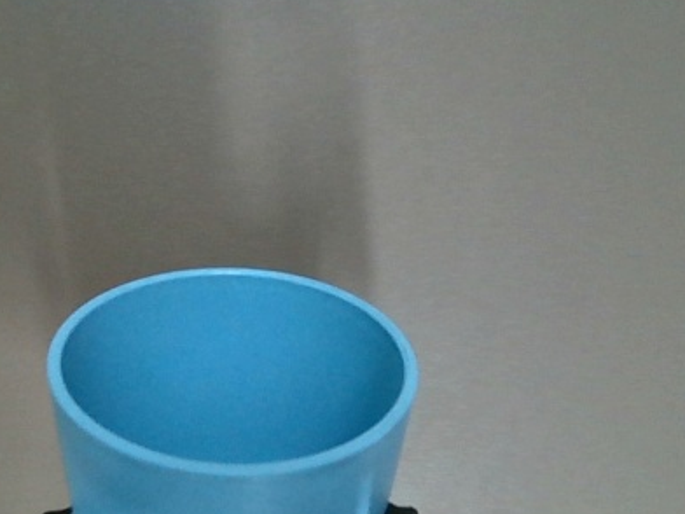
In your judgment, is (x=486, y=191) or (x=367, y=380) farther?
(x=486, y=191)

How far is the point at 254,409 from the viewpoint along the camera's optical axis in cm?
18.6

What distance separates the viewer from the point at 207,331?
0.581 ft

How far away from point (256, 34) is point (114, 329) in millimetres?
95

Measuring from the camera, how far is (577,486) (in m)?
0.226

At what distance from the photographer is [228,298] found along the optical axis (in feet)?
0.578

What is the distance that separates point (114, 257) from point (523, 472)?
0.485 feet

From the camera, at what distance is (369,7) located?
0.653 ft

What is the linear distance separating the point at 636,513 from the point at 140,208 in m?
0.189

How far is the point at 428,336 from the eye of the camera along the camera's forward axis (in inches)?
8.43

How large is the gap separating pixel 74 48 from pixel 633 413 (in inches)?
8.13

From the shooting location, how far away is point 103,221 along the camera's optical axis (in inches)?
7.82

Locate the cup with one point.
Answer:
(231, 462)

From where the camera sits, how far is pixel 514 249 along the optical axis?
0.214 m

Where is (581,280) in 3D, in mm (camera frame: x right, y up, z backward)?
(73, -8, -217)

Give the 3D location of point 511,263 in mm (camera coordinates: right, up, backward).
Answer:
(51, -2, -214)

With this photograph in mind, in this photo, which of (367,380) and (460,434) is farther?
(460,434)

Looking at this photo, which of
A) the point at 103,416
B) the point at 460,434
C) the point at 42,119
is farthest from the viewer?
the point at 460,434
